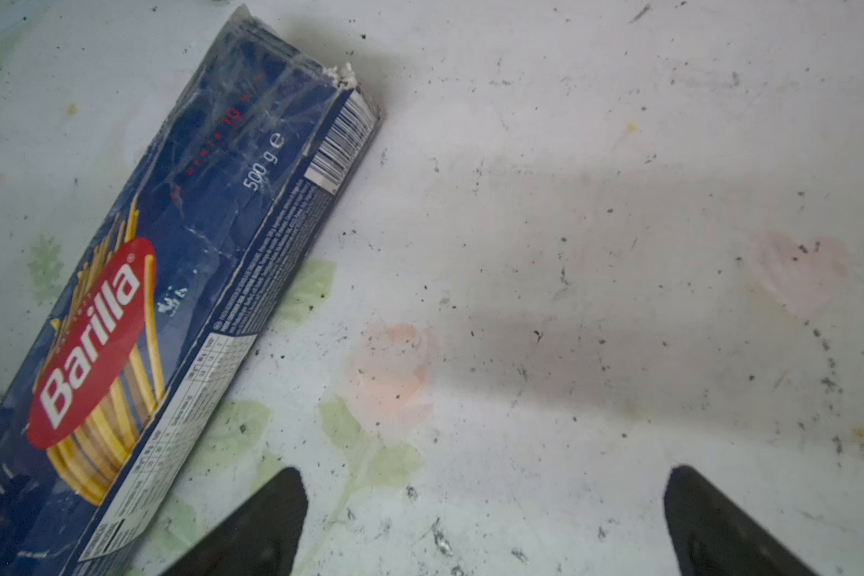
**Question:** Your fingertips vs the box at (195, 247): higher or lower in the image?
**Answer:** Lower.

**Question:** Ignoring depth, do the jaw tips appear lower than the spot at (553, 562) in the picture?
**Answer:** No.

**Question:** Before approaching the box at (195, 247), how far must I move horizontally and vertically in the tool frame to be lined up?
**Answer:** Left by 111 mm, up by 32 mm.

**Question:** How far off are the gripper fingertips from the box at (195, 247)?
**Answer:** 137 mm.

